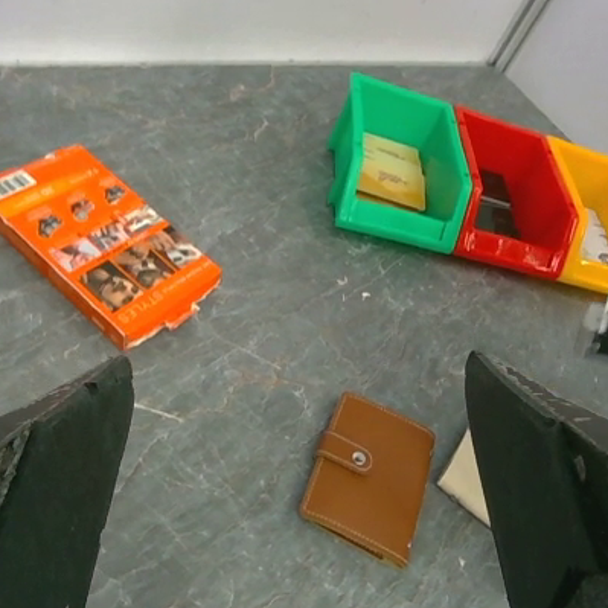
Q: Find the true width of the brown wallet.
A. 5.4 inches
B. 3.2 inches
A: B.
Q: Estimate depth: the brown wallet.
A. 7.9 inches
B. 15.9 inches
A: B.
